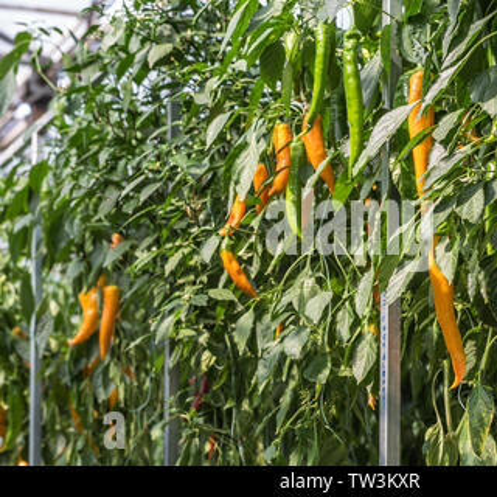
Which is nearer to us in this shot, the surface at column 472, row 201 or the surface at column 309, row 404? The surface at column 472, row 201 sits closer.
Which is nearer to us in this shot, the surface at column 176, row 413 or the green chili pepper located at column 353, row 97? The green chili pepper located at column 353, row 97 sits closer.
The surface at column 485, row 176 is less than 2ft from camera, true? No
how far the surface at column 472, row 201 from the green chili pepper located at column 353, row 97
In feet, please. Straight line: 0.8ft.
